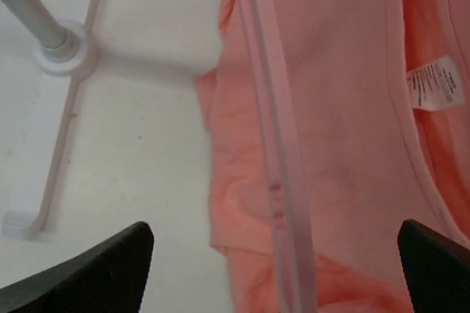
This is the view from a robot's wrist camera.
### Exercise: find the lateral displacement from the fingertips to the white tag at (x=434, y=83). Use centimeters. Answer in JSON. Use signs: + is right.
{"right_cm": 7.9}

